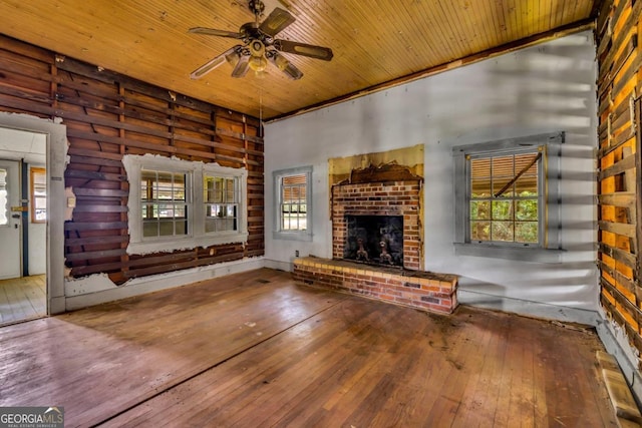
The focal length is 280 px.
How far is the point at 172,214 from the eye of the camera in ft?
16.2

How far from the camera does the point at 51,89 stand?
352cm

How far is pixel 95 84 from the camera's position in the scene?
388cm

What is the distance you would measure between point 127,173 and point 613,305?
5.92 m

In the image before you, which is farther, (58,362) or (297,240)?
(297,240)

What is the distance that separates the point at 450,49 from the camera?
11.5 feet

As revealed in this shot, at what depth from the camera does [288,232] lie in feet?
19.1

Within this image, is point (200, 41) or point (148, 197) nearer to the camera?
point (200, 41)

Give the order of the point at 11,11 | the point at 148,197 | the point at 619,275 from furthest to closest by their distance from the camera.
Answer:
the point at 148,197
the point at 11,11
the point at 619,275

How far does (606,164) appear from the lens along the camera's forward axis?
2566 mm

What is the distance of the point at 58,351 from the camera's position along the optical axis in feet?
8.43

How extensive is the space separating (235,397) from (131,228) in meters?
3.45

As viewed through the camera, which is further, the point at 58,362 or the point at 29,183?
the point at 29,183

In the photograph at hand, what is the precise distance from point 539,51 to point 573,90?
0.62 m

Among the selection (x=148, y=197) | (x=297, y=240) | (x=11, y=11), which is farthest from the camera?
(x=297, y=240)

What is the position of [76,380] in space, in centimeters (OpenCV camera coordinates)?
(-188, 128, 212)

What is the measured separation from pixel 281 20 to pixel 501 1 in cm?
220

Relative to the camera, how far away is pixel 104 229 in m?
4.00

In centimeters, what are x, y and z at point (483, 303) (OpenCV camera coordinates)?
(210, 116, 357)

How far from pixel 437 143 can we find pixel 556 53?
1.52 meters

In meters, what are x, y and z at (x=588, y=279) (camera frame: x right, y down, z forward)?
(2.89, 0.71, 2.98)

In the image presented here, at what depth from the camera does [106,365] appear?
233 cm

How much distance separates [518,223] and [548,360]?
1662mm
